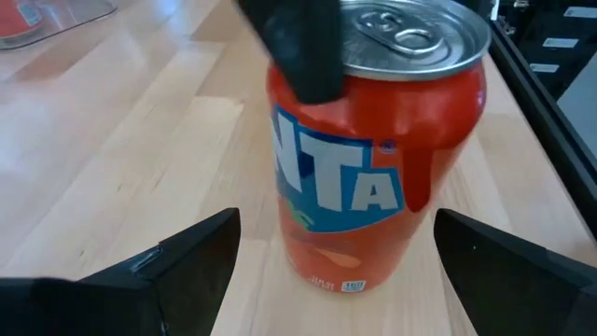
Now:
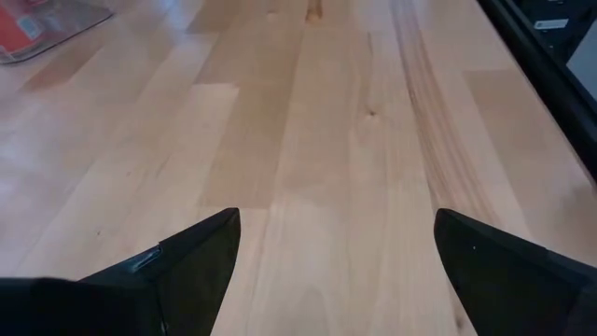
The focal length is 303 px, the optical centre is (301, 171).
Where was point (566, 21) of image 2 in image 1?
[557, 66]
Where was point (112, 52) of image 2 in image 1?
[112, 50]
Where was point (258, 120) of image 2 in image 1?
[262, 141]
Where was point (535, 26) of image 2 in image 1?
[532, 68]
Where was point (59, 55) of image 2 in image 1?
[54, 47]
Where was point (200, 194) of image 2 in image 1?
[196, 216]
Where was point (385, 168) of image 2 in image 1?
hidden
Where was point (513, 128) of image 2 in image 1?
[516, 176]
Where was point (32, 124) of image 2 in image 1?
[17, 119]
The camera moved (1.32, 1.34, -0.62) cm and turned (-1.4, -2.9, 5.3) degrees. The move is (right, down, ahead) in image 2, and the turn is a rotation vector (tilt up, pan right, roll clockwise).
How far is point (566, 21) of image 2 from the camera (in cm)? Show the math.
Same point in image 1: (557, 66)
Lens distortion: small
Without the rotation = (557, 66) rotated by (1.4, 2.9, -5.3) degrees = (575, 27)
Parallax in x = 575 − 566 = 9 px, too small to triangulate
Depth by eye ≈ 46.3 cm
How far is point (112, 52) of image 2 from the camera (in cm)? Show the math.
Same point in image 1: (112, 50)
Lens distortion: small
Without the rotation = (112, 50) rotated by (1.4, 2.9, -5.3) degrees = (121, 62)
Parallax in y = 62 − 52 = 10 px
Pixels from centre = 62 − 171 = -109 px
Depth = (focal length × move down − pixels from centre × move ahead) ÷ parallax = (303 × 1.34 − (-109) × (-0.62)) ÷ 10 = (406.02 − 67.58) ÷ 10 = 338.44 ÷ 10 = 33.8 cm
